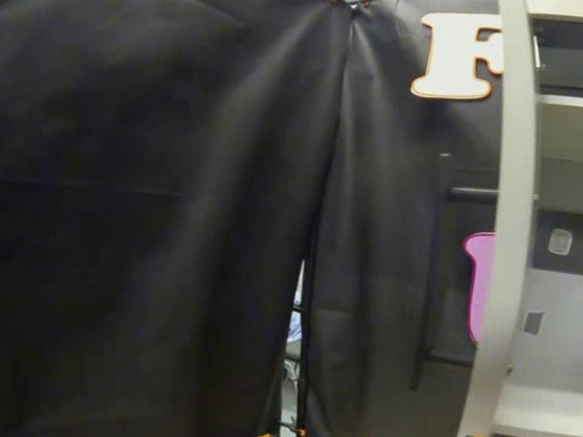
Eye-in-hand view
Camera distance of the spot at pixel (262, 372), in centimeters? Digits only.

67.7

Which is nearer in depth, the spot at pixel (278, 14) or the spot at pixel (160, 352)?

spot at pixel (160, 352)

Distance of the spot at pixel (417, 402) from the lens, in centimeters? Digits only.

69.8

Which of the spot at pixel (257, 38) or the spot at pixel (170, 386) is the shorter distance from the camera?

spot at pixel (170, 386)

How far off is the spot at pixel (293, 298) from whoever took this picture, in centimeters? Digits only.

74.4

